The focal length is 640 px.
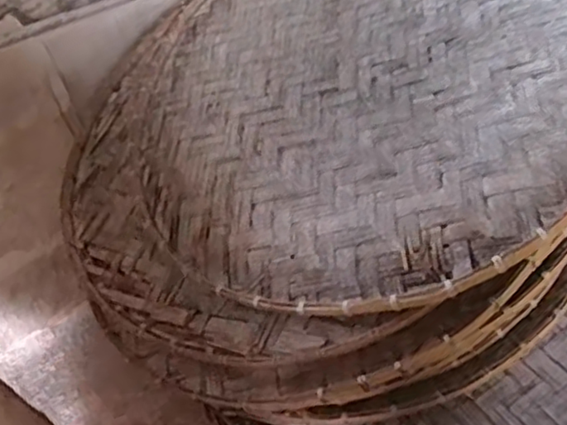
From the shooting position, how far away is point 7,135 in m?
1.06

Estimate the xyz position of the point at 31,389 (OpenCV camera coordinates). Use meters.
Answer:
(-0.355, 0.250, 0.993)

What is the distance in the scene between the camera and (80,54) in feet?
3.66

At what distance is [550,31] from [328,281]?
39.9cm

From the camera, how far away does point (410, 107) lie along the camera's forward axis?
78.5 cm

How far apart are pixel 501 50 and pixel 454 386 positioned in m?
0.41

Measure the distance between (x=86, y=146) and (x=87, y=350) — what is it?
0.31m

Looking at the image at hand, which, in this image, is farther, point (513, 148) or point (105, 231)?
point (105, 231)

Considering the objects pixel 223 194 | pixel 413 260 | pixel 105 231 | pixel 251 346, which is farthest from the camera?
pixel 105 231

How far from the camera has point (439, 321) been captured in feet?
2.29

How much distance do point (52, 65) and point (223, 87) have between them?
327mm

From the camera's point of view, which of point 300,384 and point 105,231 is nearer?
point 300,384

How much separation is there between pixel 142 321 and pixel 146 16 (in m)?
0.60

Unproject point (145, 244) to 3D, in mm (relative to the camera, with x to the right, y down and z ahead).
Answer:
(-182, 40, 894)

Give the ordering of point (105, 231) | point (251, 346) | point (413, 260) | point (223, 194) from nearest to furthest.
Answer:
1. point (413, 260)
2. point (251, 346)
3. point (223, 194)
4. point (105, 231)

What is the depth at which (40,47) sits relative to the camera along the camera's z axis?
107.0 centimetres

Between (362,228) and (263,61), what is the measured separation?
0.35 meters

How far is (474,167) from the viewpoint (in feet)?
2.25

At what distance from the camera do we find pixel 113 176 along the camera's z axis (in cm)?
98.7

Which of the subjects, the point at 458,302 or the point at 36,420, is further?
the point at 36,420

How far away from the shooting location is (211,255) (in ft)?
2.67

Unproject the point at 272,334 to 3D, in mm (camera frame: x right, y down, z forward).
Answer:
(-10, 135, 740)
